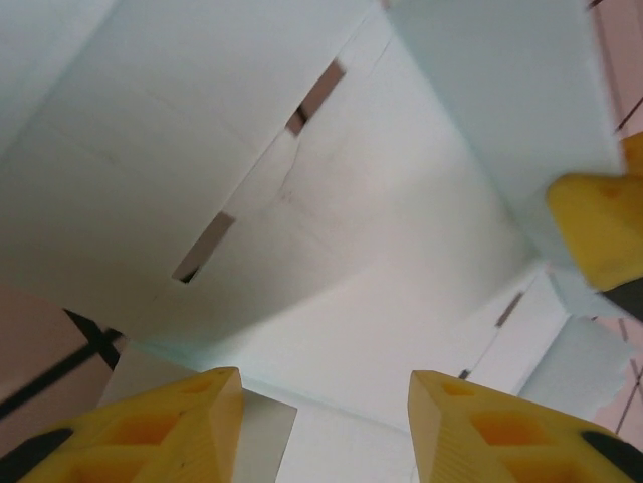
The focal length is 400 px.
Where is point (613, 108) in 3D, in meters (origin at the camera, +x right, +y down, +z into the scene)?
(0.241, -0.111, 0.323)

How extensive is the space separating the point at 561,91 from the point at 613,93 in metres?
0.301

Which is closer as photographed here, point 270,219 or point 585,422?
point 585,422

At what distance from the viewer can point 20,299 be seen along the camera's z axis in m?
0.103

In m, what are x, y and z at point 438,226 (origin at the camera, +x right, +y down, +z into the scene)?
(0.042, -0.006, 0.140)

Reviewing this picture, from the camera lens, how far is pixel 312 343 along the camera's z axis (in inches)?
5.25

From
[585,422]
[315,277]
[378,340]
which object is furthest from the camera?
[378,340]

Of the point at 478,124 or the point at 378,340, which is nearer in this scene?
the point at 478,124

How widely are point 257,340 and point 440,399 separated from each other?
2.44 inches

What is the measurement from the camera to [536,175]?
0.133m

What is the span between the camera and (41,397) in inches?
4.14

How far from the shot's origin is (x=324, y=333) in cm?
13.2

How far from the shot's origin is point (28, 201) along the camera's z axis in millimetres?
83

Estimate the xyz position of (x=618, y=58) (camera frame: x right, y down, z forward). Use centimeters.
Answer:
(25.1, -15.5, 33.1)

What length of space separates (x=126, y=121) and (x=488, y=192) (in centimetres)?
12.1

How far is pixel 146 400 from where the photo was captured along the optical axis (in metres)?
0.074

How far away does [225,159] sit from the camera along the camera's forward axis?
0.327ft

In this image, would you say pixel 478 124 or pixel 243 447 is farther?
pixel 478 124

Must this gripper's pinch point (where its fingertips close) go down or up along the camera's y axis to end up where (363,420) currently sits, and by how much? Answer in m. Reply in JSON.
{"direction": "down", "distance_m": 0.038}

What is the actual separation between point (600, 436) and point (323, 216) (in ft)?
0.259

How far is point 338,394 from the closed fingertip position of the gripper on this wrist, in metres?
0.062

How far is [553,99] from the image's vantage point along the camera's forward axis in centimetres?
10.3

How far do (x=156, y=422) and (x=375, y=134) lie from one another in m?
0.089

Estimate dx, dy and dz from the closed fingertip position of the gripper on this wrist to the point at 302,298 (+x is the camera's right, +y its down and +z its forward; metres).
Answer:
(-0.007, -0.018, 0.028)

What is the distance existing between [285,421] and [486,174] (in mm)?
106

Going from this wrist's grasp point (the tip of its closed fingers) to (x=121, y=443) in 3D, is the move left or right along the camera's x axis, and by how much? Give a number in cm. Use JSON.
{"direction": "left", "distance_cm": 3.5}

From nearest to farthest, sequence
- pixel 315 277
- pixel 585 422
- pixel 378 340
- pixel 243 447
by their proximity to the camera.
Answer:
1. pixel 585 422
2. pixel 243 447
3. pixel 315 277
4. pixel 378 340
